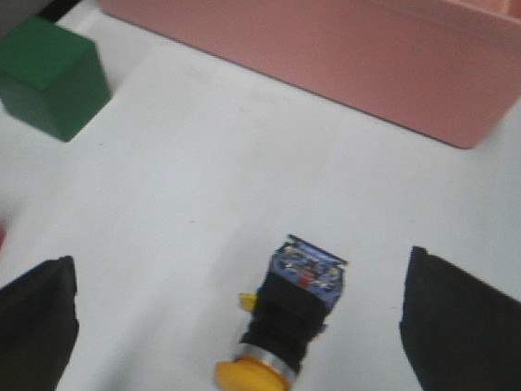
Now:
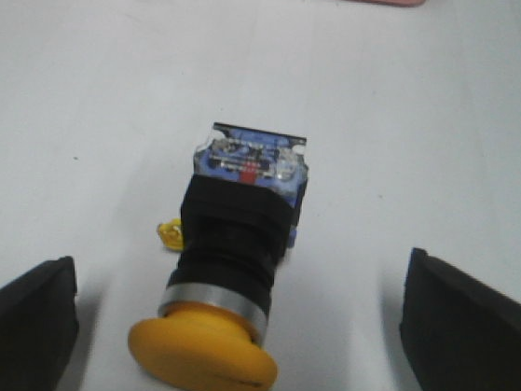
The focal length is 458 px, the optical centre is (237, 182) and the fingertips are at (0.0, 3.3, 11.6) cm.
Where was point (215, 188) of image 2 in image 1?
[281, 284]
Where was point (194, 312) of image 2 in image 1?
[254, 364]
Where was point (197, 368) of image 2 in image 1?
out of view
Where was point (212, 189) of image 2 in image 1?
[279, 285]
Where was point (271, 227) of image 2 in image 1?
[311, 320]
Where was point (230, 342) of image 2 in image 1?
[271, 389]
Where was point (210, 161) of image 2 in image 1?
[280, 263]
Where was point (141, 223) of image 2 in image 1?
[227, 282]
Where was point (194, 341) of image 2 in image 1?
[251, 383]
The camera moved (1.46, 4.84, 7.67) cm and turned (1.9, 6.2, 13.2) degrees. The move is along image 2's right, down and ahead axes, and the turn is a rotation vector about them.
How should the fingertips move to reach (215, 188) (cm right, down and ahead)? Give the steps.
Same point in image 1: (281, 284)
Lens distortion: small
Without the rotation = (281, 284) rotated by (-1.9, -6.2, -13.2) degrees = (256, 292)
Parallax in y = 292 - 188 = 104 px
Pixels from centre = 292 - 182 = 110 px
Depth = (focal length * move down - pixels from centre * move ahead) / parallax = (458 * 4.84 - 110 * 7.67) / 104 = (2216.72 - 843.7) / 104 = 1373.02 / 104 = 13.2 cm
Right of the camera = (x - centre x) * depth / focal length = (215 - 237) * 13.2 / 458 = -0.6 cm
Down from the camera = (y - centre y) * depth / focal length = (188 - 182) * 13.2 / 458 = 0.2 cm
Offset = (right, down, depth) - fingertips = (-0.6, 0.2, 13.2) - (0.0, 3.3, 11.6) = (-0.6, -3.1, 1.6) cm
Between the fingers? no
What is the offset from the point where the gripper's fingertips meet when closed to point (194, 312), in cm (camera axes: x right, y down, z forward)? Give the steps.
Same point in image 1: (254, 364)
Lens distortion: small
Without the rotation = (254, 364) rotated by (-1.9, -6.2, -13.2) degrees = (248, 378)
Parallax in y = 378 - 312 = 66 px
Pixels from centre = 378 - 182 = 196 px
Depth = (focal length * move down - pixels from centre * move ahead) / parallax = (458 * 4.84 - 196 * 7.67) / 66 = (2216.72 - 1503.32) / 66 = 713.4 / 66 = 10.8 cm
Right of the camera = (x - centre x) * depth / focal length = (194 - 237) * 10.8 / 458 = -1.0 cm
Down from the camera = (y - centre y) * depth / focal length = (312 - 182) * 10.8 / 458 = 3.1 cm
Offset = (right, down, depth) - fingertips = (-1.0, 3.1, 10.8) - (0.0, 3.3, 11.6) = (-1.0, -0.2, -0.8) cm
Between the fingers? yes
